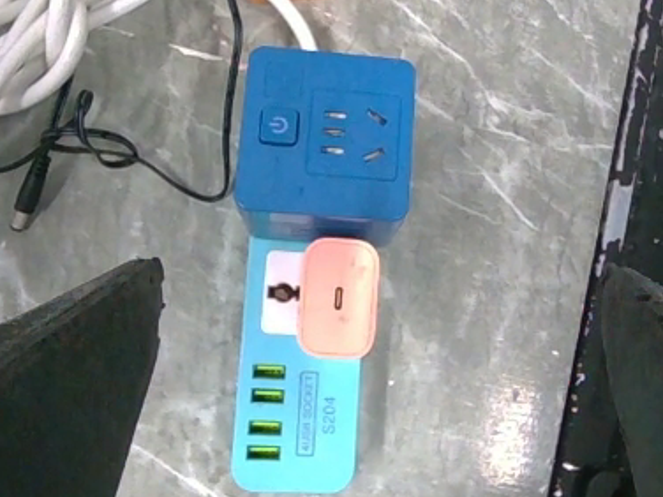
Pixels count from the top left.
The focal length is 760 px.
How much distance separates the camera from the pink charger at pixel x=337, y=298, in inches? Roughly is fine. Its depth is about 11in.
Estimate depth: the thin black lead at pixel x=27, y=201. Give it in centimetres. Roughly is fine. I'd estimate 34cm.
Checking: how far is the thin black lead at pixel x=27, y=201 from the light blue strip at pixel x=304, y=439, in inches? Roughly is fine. 6in or so.
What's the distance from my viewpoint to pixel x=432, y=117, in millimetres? Approximately 358mm.
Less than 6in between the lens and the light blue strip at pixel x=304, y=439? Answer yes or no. No
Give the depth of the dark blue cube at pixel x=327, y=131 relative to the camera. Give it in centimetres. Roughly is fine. Depth: 26cm.
